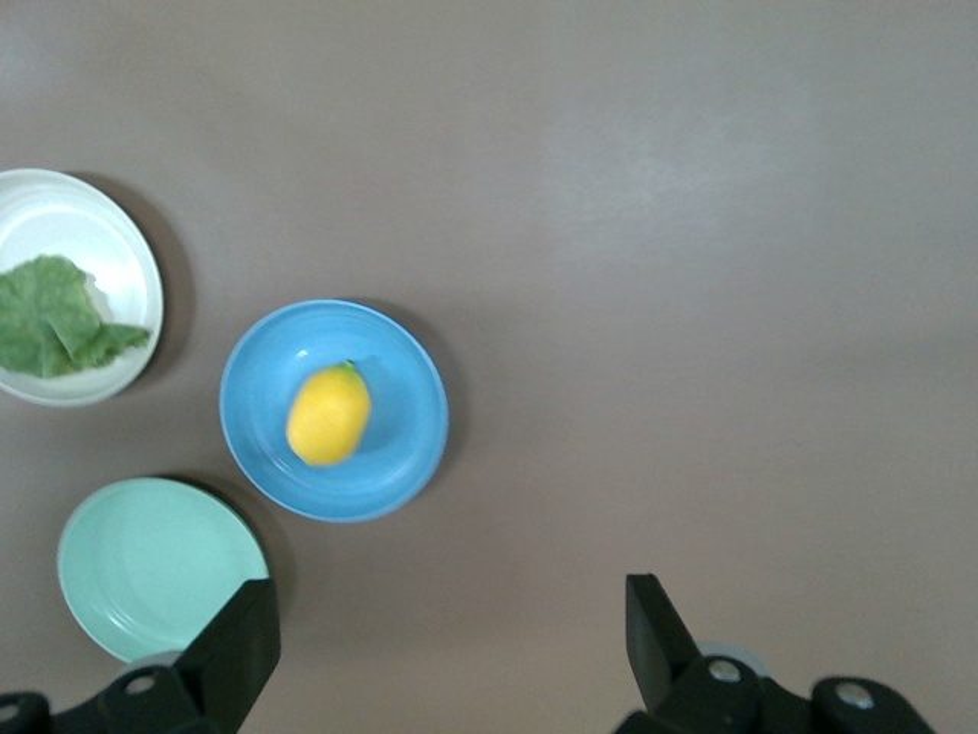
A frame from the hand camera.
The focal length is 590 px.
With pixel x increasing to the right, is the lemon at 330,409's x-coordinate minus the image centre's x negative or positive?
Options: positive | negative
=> negative
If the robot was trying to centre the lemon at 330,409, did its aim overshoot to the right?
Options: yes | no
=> yes
